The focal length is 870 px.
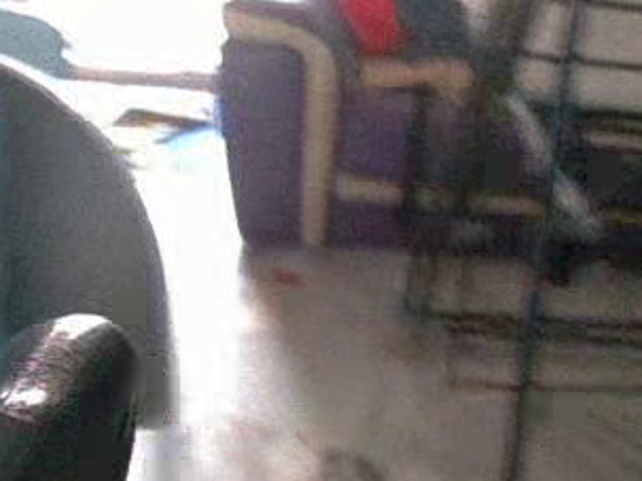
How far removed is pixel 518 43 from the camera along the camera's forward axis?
3.342 feet

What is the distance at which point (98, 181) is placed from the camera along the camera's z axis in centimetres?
45.6

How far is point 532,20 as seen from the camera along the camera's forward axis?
3.249ft

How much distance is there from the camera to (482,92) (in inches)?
42.72

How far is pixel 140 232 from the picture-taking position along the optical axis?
0.459 metres

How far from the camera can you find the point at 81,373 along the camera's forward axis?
0.283ft

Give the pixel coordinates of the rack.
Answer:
[543, 238]

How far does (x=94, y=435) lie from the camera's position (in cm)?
8.5

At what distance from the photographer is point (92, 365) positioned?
8.9cm
